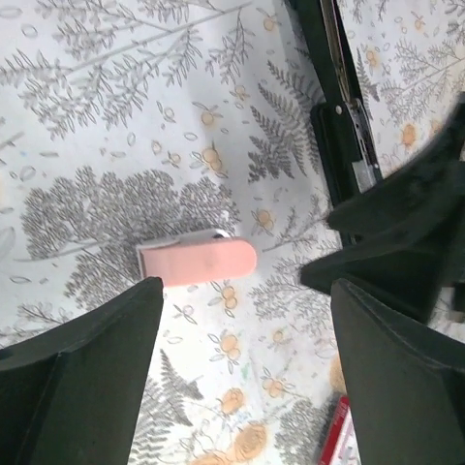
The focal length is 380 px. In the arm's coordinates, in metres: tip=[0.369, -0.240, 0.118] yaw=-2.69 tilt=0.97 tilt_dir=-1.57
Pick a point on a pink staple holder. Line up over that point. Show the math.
Pink staple holder: at (205, 256)
Going straight down, the gripper lands at: (177, 266)
Error right in the image ≈ 0.014 m
Error up in the image ≈ 0.006 m
Image right, in the arm's axes = (cos(yaw), sin(yaw)) = (cos(-2.69), sin(-2.69)) = (-0.900, -0.436)
Image up, in the arm's axes = (-sin(yaw), cos(yaw)) = (0.436, -0.900)
Move = error right × image right + error up × image up = 0.014 × (-0.900, -0.436) + 0.006 × (0.436, -0.900) = (-0.010, -0.012) m
Target = tip + move = (0.369, -0.240) + (-0.010, -0.012) = (0.359, -0.252) m
Distance to move = √((-0.010)² + (-0.012)²) = 0.016 m
Lined up to begin with (within 0.02 m)? 0.016 < 0.02, so yes
